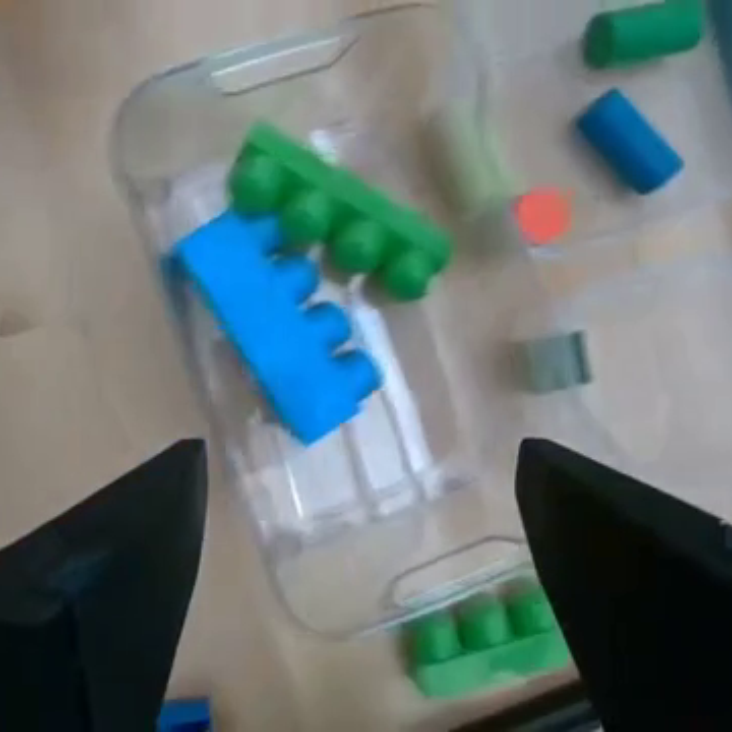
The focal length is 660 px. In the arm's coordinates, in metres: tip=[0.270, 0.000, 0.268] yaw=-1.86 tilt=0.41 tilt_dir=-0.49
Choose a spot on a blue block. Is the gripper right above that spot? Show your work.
Blue block: pixel (287, 336)
Spot straight below the gripper: (290, 420)
Offset right in the picture ≈ -0.002 m
Offset up in the picture ≈ 0.044 m
Picture right, in the arm's axes = (cos(yaw), sin(yaw)) = (cos(-1.86), sin(-1.86)) = (-0.285, -0.958)
Picture up, in the arm's axes = (-sin(yaw), cos(yaw)) = (0.958, -0.285)
Move = offset right * picture right + offset up * picture up = -0.002 * (-0.285, -0.958) + 0.044 * (0.958, -0.285) = (0.043, -0.011) m
Goal = tip + move = (0.270, 0.000) + (0.043, -0.011) = (0.313, -0.011) m
Distance to move = sqrt(0.043^2 + (-0.011)^2) = 0.044 m
Lined up (within 0.02 m)? 0.044 >= 0.02, so no
